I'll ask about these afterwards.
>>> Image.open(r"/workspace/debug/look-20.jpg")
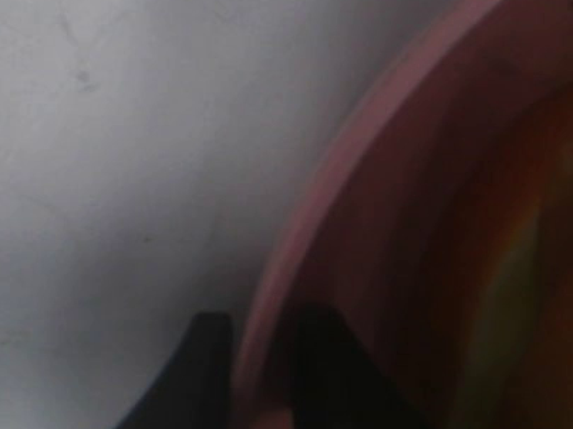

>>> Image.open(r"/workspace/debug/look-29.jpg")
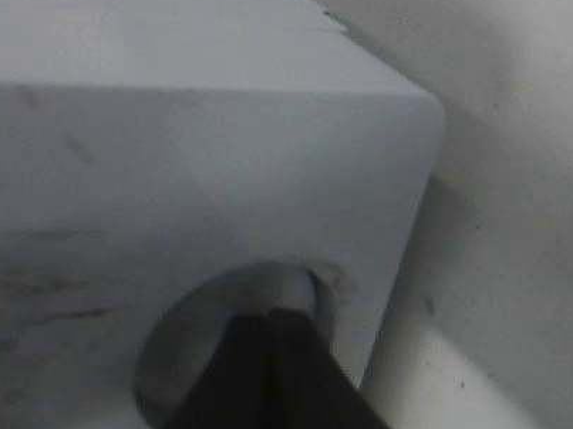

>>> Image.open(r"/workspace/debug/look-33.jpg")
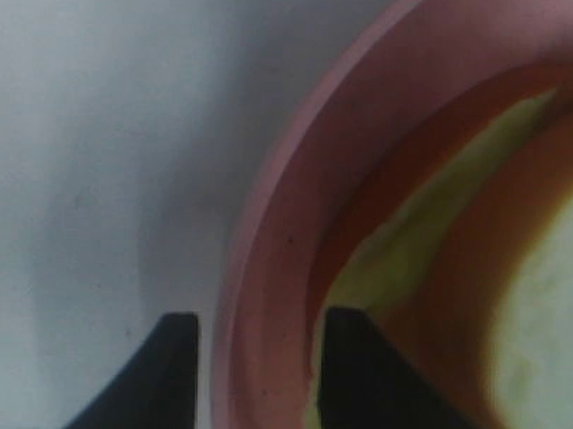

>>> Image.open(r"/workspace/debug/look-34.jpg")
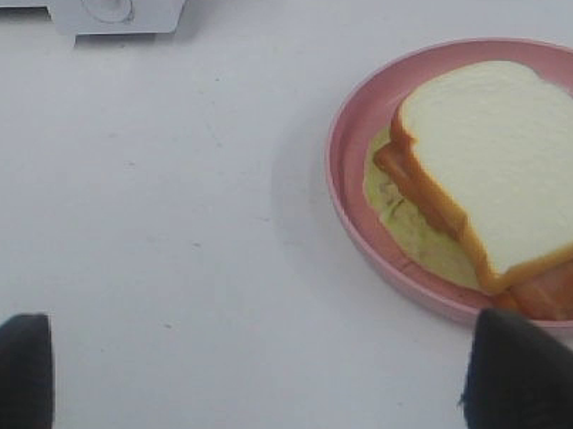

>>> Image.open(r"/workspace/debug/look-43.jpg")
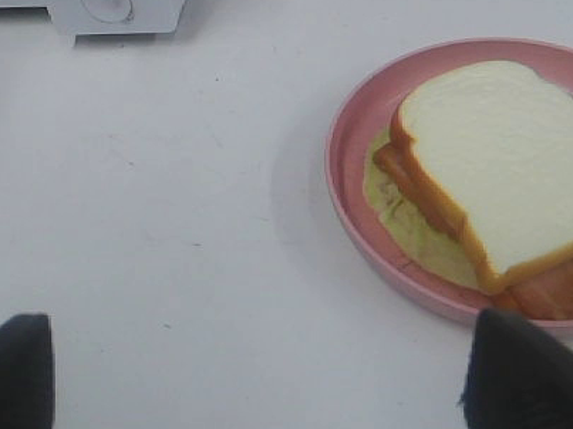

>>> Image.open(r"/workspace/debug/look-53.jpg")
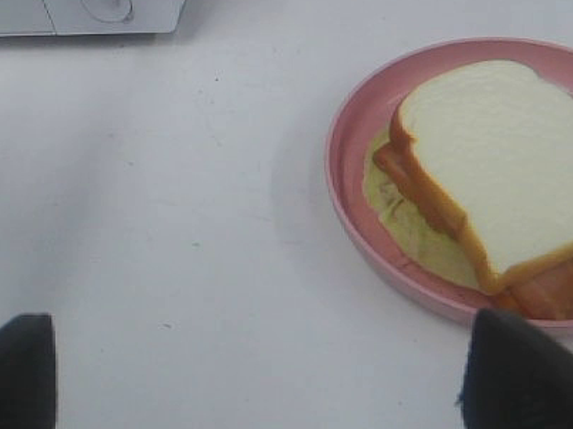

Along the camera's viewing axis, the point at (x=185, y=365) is 38.0 cm out.
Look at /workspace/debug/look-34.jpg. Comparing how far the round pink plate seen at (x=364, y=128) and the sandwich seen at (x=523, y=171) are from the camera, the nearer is the sandwich.
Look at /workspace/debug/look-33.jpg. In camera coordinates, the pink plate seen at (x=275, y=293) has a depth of 16.4 cm.
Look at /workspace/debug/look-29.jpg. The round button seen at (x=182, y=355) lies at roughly 11.2 cm from the camera.
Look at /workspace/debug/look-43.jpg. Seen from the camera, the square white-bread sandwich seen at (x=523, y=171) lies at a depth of 37.8 cm.
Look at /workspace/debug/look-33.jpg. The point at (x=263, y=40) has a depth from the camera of 16.8 cm.
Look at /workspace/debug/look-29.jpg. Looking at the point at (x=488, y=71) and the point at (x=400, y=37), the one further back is the point at (x=400, y=37).
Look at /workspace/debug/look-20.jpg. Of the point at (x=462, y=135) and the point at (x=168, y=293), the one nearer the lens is the point at (x=462, y=135).
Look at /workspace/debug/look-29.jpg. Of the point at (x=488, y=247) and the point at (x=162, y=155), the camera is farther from the point at (x=488, y=247).
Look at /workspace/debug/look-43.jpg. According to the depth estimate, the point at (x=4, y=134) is 49.1 cm from the camera.
